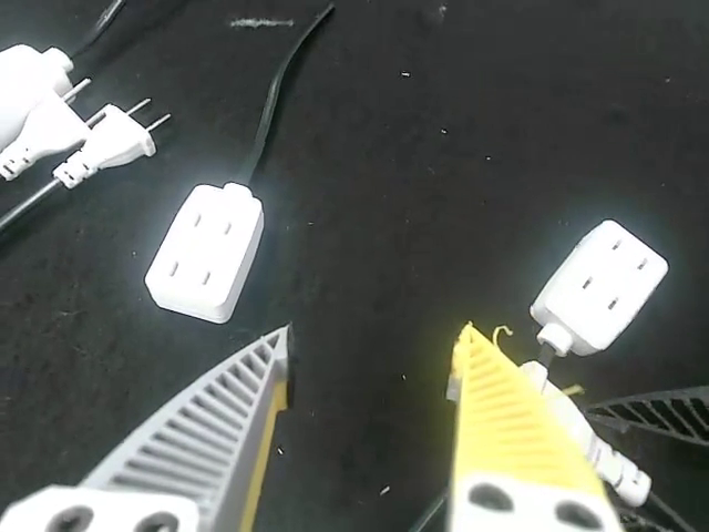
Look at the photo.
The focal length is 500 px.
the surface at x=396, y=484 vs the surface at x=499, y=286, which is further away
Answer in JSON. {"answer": "surface at x=499, y=286"}
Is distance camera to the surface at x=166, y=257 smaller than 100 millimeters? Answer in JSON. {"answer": false}
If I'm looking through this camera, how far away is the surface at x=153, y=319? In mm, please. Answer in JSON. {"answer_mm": 193}
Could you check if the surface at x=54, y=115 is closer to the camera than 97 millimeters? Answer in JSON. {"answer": false}
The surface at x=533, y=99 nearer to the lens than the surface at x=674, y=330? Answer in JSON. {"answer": false}
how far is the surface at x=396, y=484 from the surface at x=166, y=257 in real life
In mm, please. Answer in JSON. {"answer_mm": 114}
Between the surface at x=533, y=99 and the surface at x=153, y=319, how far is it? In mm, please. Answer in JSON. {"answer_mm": 213}
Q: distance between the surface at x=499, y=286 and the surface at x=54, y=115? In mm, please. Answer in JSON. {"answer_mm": 197}
